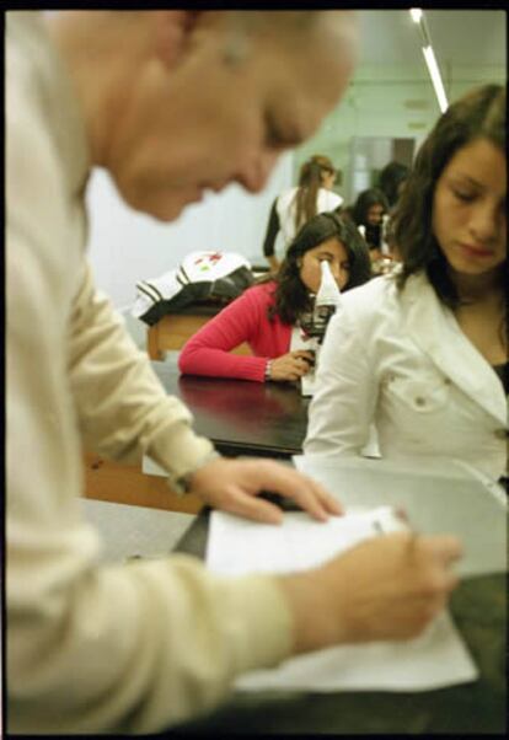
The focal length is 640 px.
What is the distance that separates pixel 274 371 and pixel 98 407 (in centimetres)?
82

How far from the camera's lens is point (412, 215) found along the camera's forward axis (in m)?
0.65

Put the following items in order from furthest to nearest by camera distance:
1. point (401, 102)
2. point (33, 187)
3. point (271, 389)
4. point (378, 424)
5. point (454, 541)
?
point (271, 389), point (378, 424), point (401, 102), point (454, 541), point (33, 187)

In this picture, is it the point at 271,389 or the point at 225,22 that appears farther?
the point at 271,389

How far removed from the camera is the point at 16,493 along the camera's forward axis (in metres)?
0.35

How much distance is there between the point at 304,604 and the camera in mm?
409

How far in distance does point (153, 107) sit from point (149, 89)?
1 centimetres

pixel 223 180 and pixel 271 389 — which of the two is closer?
pixel 223 180

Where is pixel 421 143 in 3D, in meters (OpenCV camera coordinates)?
(0.15, -0.21, 0.58)

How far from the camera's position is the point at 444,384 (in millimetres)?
612

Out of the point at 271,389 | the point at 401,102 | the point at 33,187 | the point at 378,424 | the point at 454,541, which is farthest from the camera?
the point at 271,389

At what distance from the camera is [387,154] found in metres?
0.64

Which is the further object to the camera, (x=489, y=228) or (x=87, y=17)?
(x=489, y=228)

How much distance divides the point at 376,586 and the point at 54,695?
208 millimetres

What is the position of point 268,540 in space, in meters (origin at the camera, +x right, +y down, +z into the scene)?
(0.01, 0.15, 0.54)

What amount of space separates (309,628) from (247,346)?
3.76 feet

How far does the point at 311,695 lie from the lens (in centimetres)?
43

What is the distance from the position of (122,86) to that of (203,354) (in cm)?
107

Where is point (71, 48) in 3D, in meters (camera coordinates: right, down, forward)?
(-0.11, -0.20, 0.39)

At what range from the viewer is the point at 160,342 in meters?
1.41

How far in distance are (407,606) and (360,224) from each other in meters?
0.77

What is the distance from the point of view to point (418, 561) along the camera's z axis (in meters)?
0.43

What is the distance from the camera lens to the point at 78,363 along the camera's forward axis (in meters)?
0.61
